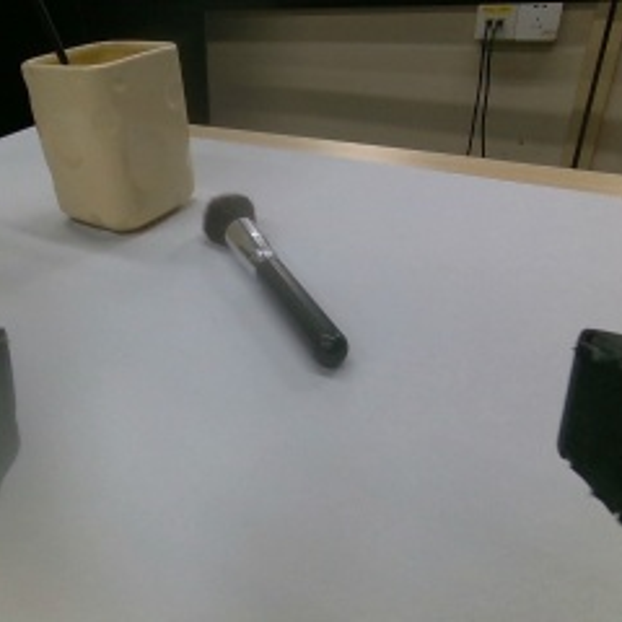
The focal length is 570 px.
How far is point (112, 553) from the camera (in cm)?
18.2
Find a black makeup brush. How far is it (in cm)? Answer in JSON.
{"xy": [276, 278], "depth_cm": 28.8}
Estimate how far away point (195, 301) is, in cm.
30.6
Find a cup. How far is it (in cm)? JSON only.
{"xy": [107, 130], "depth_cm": 34.2}
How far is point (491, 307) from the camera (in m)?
0.276
